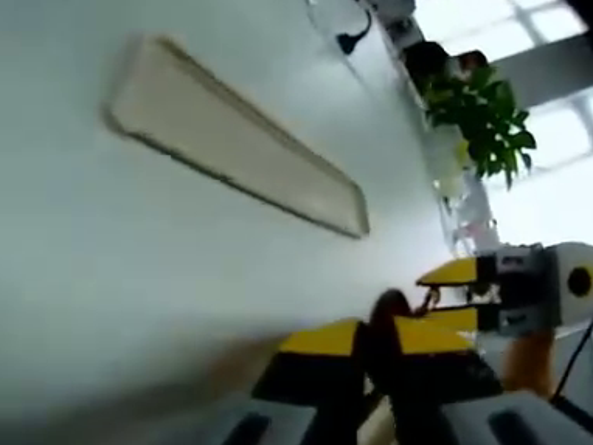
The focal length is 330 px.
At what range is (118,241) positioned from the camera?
11.7 centimetres

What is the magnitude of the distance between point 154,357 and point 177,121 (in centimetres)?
11.3

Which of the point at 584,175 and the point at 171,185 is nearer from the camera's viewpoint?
the point at 171,185

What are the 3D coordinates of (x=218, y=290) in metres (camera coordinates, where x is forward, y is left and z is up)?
(0.156, 0.040, -0.034)

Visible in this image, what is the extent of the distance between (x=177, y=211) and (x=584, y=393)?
273.5 centimetres

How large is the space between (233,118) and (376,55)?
70.8 centimetres

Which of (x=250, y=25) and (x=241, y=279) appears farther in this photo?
(x=250, y=25)

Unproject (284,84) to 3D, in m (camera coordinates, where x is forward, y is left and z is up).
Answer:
(0.273, 0.014, 0.122)

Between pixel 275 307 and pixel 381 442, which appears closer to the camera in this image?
pixel 275 307

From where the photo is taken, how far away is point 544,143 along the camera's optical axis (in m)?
1.991

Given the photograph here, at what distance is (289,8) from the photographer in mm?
321

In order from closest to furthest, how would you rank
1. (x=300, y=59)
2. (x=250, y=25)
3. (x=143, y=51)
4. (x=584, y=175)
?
(x=143, y=51) → (x=250, y=25) → (x=300, y=59) → (x=584, y=175)

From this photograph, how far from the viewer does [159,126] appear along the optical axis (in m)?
0.146

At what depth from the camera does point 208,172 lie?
6.75 inches

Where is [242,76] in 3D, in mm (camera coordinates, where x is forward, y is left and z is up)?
(218, 43, 103)

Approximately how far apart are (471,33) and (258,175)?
135.52 inches

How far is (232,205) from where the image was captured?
182 mm

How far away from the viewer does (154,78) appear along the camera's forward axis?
147 mm

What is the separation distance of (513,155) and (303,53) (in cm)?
79.3

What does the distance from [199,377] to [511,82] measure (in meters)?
3.104

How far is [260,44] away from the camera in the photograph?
0.249 m

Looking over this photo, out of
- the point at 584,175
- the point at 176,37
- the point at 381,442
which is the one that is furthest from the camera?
the point at 584,175

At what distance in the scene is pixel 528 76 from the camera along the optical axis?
6.933 feet
